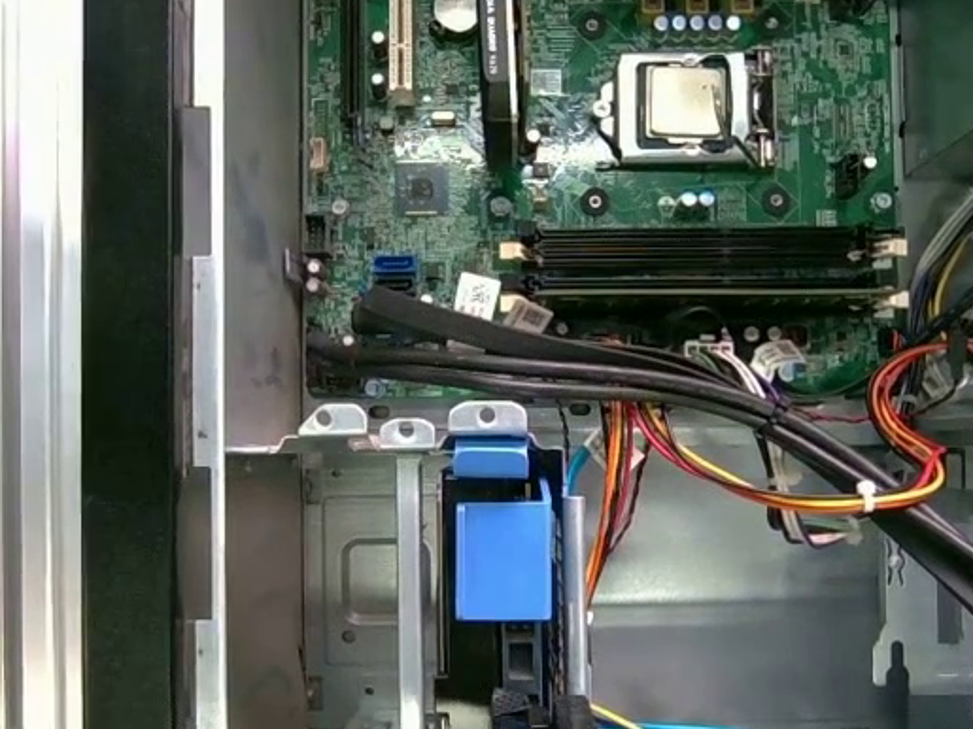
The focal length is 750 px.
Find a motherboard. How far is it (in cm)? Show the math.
Pixel: (577, 153)
Opposite edges: (307, 181), (894, 181)
Apparent size = 894 - 307 = 587 px
True size ≈ 24.3 cm
Distance from the camera = focal length * true size / apparent size = 750 * 24.3 / 587 = 31.0 cm
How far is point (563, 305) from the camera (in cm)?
28.7
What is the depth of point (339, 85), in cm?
30.7
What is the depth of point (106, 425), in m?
0.148
